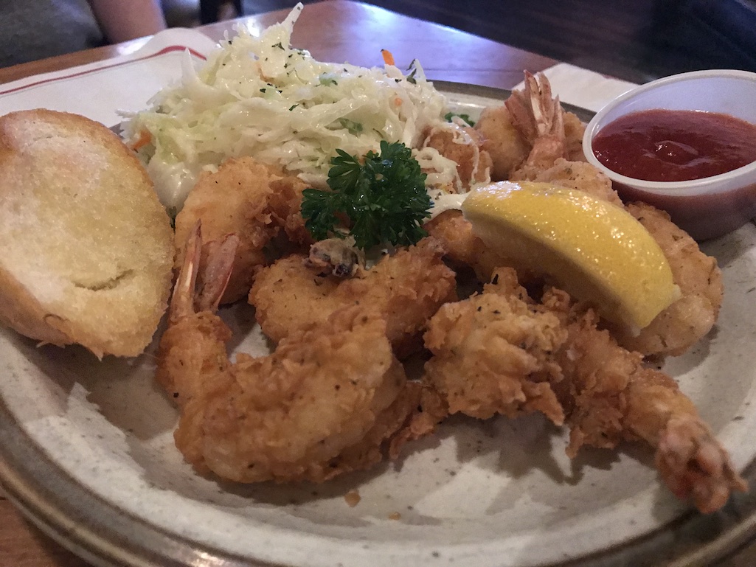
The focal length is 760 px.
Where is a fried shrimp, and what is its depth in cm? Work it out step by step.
Pixel: (571, 384)
Edges: (439, 311), (746, 484)
Span in the image = sqrt((746 - 439)**2 + (484 - 311)**2) = 352 px
Physical span ~ 9.8 cm
Depth = focal length * physical span / span in the image = 760 * 9.8 / 352 = 21.2 cm
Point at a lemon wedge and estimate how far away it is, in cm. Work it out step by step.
Pixel: (577, 246)
Edges: (471, 190), (676, 298)
Span in the image = sqrt((676 - 471)**2 + (298 - 190)**2) = 232 px
Physical span ~ 6.5 cm
Depth = focal length * physical span / span in the image = 760 * 6.5 / 232 = 21.3 cm
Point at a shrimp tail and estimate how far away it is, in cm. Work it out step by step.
Pixel: (696, 464)
Edges: (667, 423), (724, 503)
Span in the image = sqrt((724 - 667)**2 + (503 - 423)**2) = 98 px
Physical span ~ 2.4 cm
Depth = focal length * physical span / span in the image = 760 * 2.4 / 98 = 18.6 cm
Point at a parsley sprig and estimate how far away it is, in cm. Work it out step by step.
Pixel: (369, 199)
Edges: (302, 214), (424, 186)
Span in the image = sqrt((424 - 302)**2 + (214 - 186)**2) = 125 px
Physical span ~ 4.2 cm
Depth = focal length * physical span / span in the image = 760 * 4.2 / 125 = 25.5 cm
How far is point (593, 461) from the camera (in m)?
0.219
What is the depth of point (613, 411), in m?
0.211
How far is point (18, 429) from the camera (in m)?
0.203
